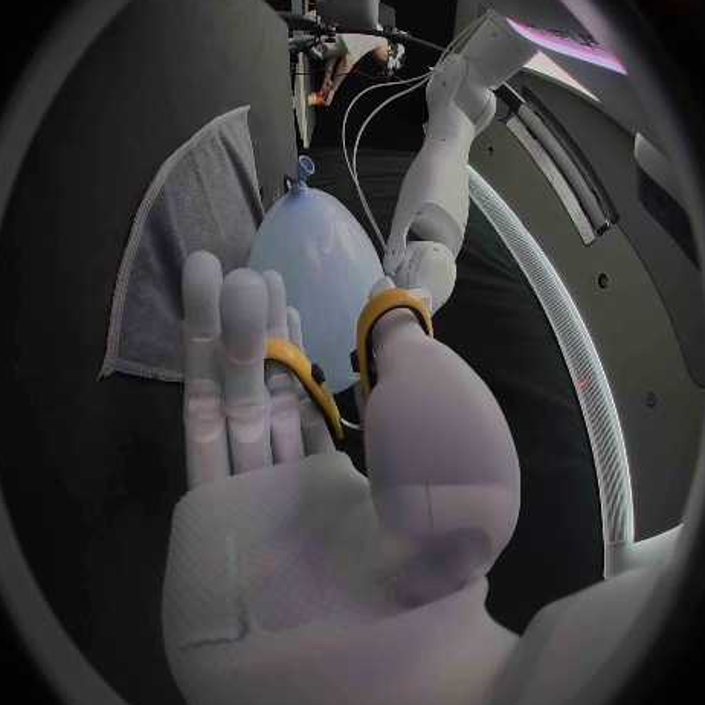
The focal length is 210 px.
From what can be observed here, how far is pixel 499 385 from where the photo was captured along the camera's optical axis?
2.881 feet

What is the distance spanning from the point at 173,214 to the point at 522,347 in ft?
4.596

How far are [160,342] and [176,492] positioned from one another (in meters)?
0.083

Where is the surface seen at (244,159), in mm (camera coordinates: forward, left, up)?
(197, 135, 200)

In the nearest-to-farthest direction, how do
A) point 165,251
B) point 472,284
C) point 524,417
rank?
point 165,251
point 524,417
point 472,284

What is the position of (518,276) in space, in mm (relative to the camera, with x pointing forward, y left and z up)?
(1181, -1206, 440)

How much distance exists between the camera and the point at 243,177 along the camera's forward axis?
0.202m

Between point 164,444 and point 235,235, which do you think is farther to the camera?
point 235,235

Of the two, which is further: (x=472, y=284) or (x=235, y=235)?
(x=472, y=284)

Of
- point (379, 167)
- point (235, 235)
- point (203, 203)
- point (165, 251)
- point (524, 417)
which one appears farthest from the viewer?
point (379, 167)

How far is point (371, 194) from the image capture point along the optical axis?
1448 millimetres

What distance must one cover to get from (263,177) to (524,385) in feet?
4.179

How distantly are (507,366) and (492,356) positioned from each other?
0.103 meters

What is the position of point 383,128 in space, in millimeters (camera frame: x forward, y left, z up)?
(1865, -394, 2108)

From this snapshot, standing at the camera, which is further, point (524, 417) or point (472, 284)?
point (472, 284)

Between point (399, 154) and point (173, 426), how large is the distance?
2689mm

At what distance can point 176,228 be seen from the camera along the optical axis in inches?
3.74

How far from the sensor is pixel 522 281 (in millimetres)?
1166

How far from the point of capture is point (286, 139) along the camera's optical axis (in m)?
0.414

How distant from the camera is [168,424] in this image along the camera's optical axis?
0.334ft

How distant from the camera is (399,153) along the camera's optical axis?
1944 mm

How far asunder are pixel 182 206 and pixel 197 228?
0.077 feet

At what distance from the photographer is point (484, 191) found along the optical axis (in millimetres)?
1431
